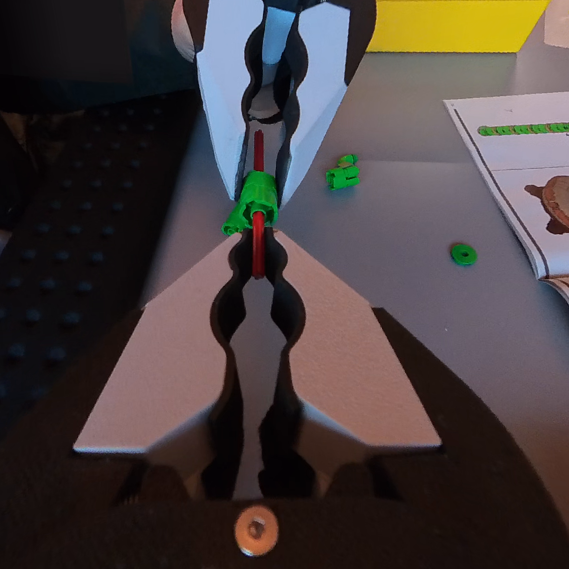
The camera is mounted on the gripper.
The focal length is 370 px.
Am I right that point (195,302) is closer to the camera than point (524,185), or not? Return a boolean.
true
Could you estimate how far point (548,263) is from the camera? Reply in plain English.
The distance between the lens and point (548,263) is 25.1 cm.
Find the distance between point (85,214) and the camera. Reply in plain English.
The distance between the lens and point (85,214) is 25.0 cm.
